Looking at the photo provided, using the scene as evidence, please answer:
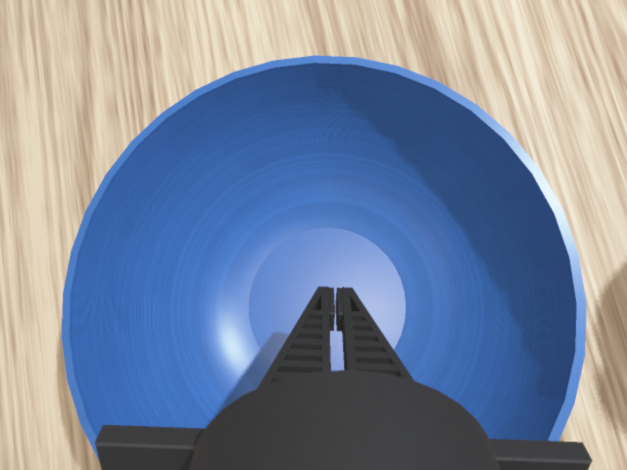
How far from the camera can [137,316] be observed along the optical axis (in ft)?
0.70

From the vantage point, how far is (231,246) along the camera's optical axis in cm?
24.1

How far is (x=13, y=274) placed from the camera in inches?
10.35

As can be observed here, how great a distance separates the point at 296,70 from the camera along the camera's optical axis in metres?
0.19

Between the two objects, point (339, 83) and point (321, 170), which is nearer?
point (339, 83)

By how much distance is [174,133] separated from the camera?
20.1cm

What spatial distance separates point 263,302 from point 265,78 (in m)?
0.10

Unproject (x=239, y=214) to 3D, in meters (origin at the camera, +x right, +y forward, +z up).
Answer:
(-0.035, 0.239, 0.009)

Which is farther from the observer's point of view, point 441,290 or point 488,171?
point 441,290

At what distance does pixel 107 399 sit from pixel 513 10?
0.26m

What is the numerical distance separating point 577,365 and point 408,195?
0.10 meters

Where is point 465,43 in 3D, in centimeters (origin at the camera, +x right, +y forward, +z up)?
(7.7, 25.4, 9.6)

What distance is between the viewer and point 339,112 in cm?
21.2

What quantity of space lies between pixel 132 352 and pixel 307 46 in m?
0.17

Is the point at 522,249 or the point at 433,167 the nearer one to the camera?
the point at 522,249

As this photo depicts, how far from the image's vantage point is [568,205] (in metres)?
0.23

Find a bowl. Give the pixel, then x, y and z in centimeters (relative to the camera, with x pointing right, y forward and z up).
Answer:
(306,215), at (-0.4, 24.3, 0.9)

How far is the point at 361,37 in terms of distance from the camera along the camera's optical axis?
0.26 meters
